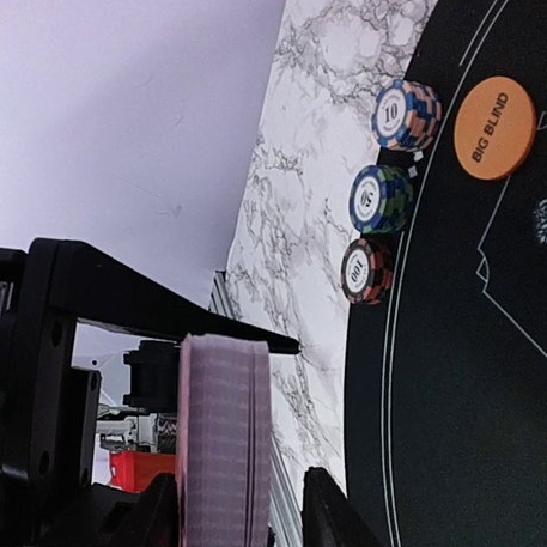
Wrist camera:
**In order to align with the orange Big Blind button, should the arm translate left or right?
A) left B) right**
B) right

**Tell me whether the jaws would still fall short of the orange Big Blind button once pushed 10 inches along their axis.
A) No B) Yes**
A) No

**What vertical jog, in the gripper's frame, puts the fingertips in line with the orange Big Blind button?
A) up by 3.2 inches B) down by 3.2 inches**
A) up by 3.2 inches

